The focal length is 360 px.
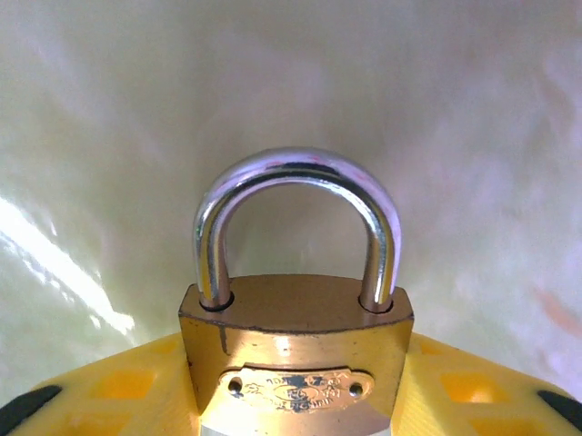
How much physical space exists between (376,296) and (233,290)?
30 millimetres

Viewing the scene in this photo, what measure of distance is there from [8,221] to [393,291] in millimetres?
77

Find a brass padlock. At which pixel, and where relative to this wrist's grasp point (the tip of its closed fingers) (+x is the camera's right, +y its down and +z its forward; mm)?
[296,355], offset (0, -3, -27)

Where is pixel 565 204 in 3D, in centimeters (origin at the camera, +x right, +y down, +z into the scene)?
(8.6, -0.4, 11.1)

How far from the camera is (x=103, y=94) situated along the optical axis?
0.199ft

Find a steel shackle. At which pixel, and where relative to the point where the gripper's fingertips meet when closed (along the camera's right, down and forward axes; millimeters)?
(296, 177), offset (0, -36, -37)

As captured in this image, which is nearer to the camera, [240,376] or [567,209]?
[240,376]

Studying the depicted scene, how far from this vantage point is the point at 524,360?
0.166 metres

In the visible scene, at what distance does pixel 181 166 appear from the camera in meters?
0.071

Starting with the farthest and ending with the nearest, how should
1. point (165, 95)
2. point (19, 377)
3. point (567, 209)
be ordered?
point (567, 209) > point (19, 377) > point (165, 95)

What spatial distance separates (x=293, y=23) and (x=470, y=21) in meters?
0.037

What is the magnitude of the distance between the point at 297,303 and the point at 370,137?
1.55 inches

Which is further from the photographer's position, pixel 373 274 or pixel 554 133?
pixel 554 133

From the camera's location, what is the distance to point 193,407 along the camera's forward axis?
80 millimetres

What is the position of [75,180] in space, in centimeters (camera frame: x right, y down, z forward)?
(-4.1, -0.7, 6.7)

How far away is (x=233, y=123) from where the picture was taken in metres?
0.069

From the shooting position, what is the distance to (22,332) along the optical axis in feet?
0.271

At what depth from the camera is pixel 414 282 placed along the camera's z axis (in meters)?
0.111

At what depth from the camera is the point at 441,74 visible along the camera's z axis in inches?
2.96
